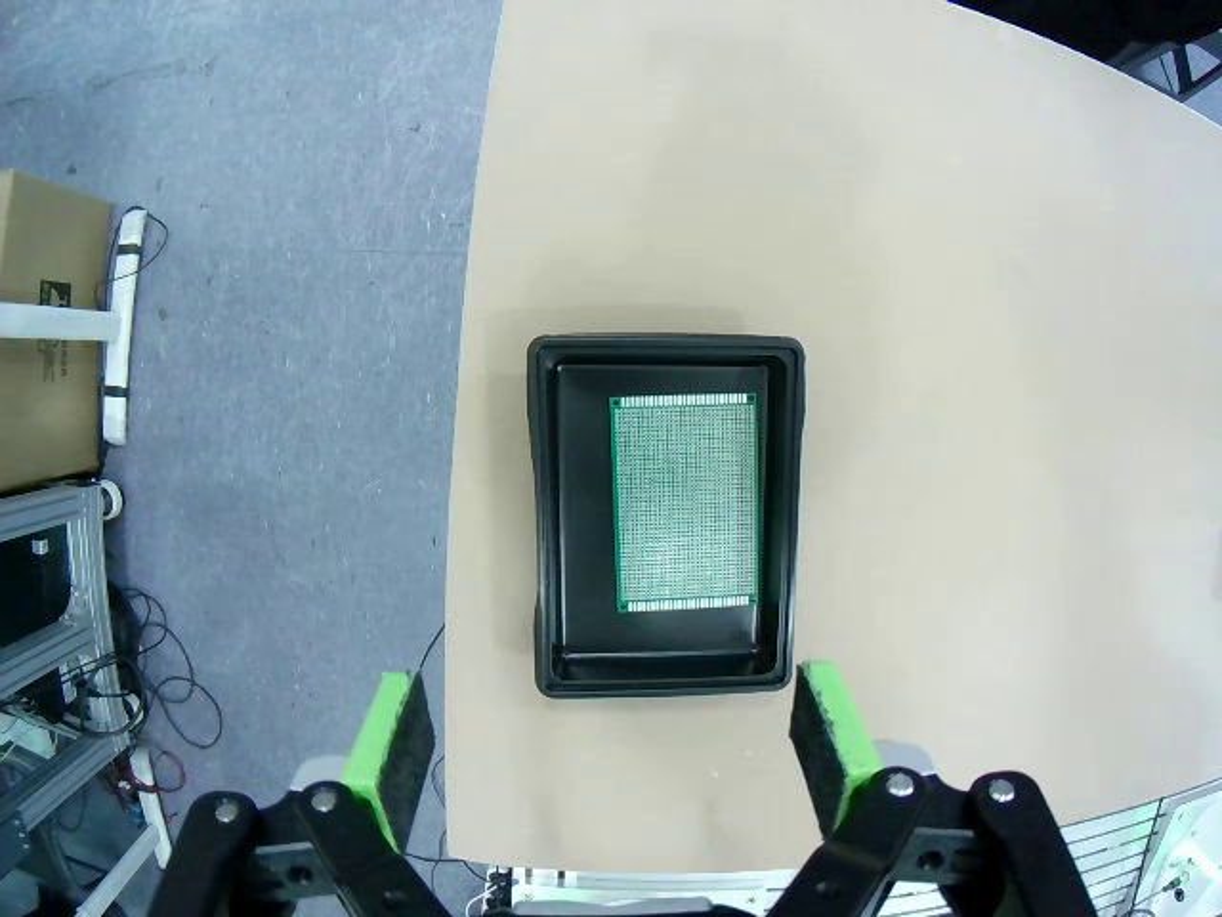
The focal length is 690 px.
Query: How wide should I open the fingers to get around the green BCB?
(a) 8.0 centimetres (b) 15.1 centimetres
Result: (a)
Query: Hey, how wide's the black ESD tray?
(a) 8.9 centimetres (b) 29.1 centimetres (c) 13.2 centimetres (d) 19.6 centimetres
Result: (c)
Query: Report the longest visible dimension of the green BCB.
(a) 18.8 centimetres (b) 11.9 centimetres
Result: (b)
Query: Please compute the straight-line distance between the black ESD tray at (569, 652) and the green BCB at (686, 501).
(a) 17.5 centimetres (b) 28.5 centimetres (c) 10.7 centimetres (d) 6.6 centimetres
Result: (c)
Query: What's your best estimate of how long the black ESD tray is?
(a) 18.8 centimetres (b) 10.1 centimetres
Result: (a)
